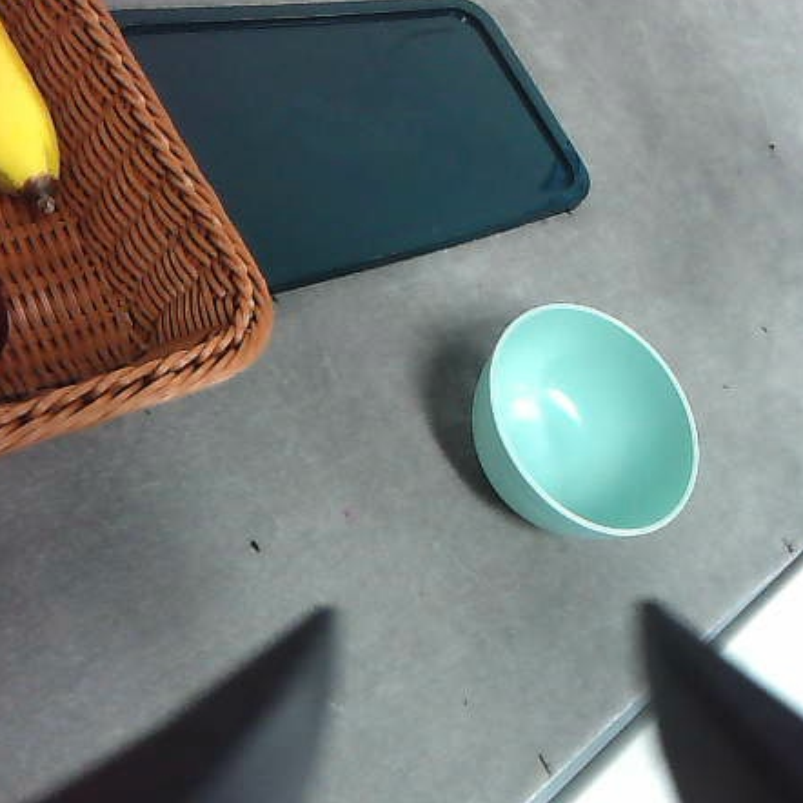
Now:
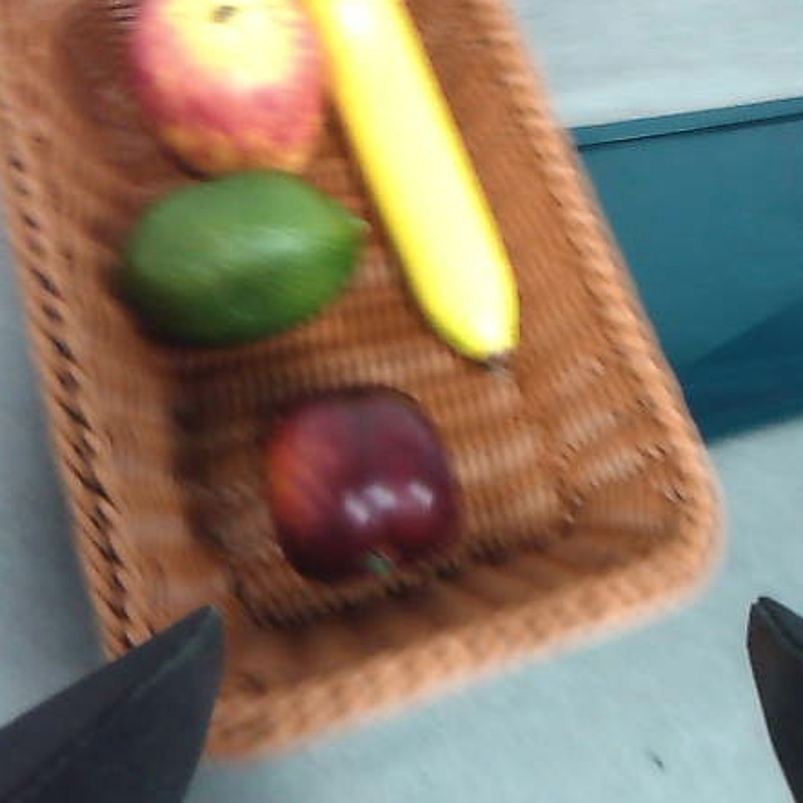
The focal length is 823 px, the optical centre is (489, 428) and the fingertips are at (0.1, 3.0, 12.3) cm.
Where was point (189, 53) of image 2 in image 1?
out of view
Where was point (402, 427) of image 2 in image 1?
out of view
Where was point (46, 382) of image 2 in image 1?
out of view
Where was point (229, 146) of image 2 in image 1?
out of view
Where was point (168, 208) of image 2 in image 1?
out of view
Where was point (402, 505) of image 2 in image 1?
out of view
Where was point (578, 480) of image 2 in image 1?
[144, 305]
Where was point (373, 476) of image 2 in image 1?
out of view
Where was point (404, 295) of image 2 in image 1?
out of view
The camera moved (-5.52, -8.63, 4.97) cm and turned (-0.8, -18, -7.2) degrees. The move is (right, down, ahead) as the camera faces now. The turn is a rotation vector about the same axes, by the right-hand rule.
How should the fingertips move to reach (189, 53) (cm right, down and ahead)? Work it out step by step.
Match in image 1: out of view, so can't triangulate
Depth by eye ~ 27.8 cm
Right of the camera = (x - centre x) * depth / focal length = (189 - 489) * 27.8 / 823 = -10.1 cm
Down from the camera = (y - centre y) * depth / focal length = (53 - 428) * 27.8 / 823 = -12.7 cm
Offset = (right, down, depth) - fingertips = (-10.1, -12.7, 27.8) - (0.1, 3.0, 12.3) = (-10.2, -15.7, 15.5) cm
If I closed now, would that point be between the fingertips? no
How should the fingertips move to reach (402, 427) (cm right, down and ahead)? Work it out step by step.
Match in image 1: out of view, so can't triangulate
Depth by eye ~ 25.9 cm
Right of the camera = (x - centre x) * depth / focal length = (402 - 489) * 25.9 / 823 = -2.7 cm
Down from the camera = (y - centre y) * depth / focal length = (427 - 428) * 25.9 / 823 = 0.0 cm
Offset = (right, down, depth) - fingertips = (-2.7, 0.0, 25.9) - (0.1, 3.0, 12.3) = (-2.8, -3.0, 13.6) cm
If I closed now, would that point be between the fingertips? no
